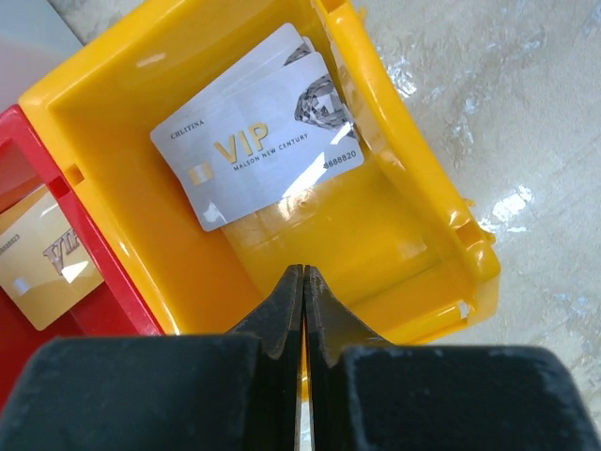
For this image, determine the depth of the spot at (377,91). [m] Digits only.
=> 0.119
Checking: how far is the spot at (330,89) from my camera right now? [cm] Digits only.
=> 16.4
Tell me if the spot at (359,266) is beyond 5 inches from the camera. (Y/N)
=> Y
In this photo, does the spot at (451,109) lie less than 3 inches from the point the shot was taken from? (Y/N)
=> N
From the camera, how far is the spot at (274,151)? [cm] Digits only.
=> 17.1
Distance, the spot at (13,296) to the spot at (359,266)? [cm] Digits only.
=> 19.4
